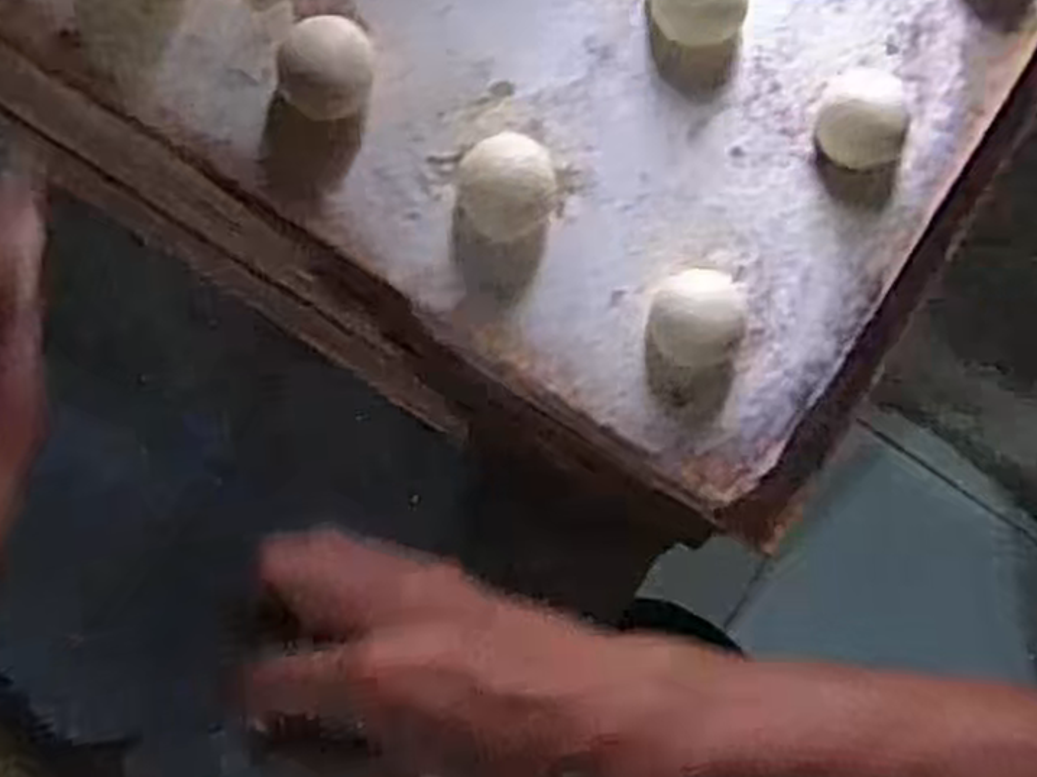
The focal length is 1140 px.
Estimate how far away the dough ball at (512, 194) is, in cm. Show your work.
Opposite edges: (506, 130), (506, 245)
Actual size ~ 3.8 cm
Size in pixels = 245 - 130 = 115 px
Depth = focal length * actual size / size in pixels = 1140 * 3.8 / 115 = 37.7 cm
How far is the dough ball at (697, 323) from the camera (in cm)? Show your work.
Opposite edges: (647, 317), (748, 317)
Actual size ~ 3.4 cm
Size in pixels = 748 - 647 = 101 px
Depth = focal length * actual size / size in pixels = 1140 * 3.4 / 101 = 38.4 cm
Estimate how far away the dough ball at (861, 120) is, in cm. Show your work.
Opposite edges: (861, 67), (861, 173)
Actual size ~ 3.7 cm
Size in pixels = 173 - 67 = 106 px
Depth = focal length * actual size / size in pixels = 1140 * 3.7 / 106 = 39.8 cm
